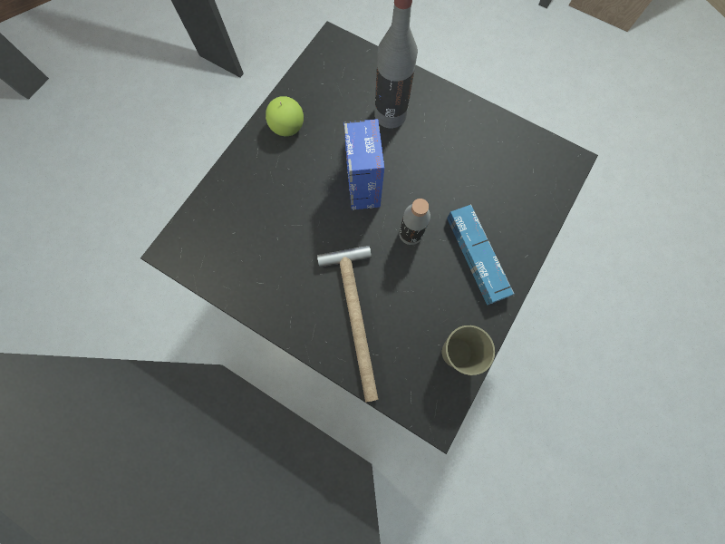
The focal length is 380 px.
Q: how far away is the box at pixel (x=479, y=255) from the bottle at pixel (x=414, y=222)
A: My estimate is 6.5 in.
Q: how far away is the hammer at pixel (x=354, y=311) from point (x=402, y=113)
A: My estimate is 18.0 in.
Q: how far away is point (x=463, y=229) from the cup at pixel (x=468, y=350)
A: My estimate is 9.7 in.
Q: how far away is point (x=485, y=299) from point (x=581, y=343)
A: My estimate is 46.6 in.
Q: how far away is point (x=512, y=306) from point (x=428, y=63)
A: My estimate is 69.2 in.
